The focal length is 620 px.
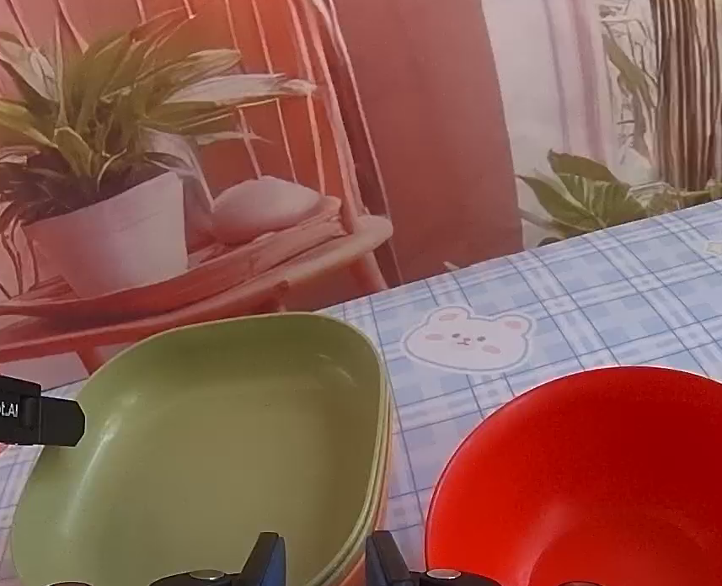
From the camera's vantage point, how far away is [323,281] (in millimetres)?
543

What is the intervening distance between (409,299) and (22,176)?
0.326 metres

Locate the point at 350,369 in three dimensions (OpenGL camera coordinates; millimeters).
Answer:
(-4, -28, -228)

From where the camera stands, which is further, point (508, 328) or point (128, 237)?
point (128, 237)

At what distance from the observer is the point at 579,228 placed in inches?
21.46

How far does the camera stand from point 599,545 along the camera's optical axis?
0.620 feet

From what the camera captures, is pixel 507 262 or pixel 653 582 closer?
pixel 653 582

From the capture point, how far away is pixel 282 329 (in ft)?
0.846

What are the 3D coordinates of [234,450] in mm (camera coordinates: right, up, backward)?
(-48, -59, -229)

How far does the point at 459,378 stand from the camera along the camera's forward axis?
0.289m

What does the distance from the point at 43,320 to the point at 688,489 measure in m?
0.534

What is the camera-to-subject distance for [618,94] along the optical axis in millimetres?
484

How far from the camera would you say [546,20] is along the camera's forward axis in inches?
17.64

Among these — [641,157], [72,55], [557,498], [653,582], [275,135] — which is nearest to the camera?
[653,582]

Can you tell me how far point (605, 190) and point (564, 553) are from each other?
0.411 metres

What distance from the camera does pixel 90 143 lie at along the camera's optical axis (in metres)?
0.445

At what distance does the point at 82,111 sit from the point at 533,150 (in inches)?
14.14
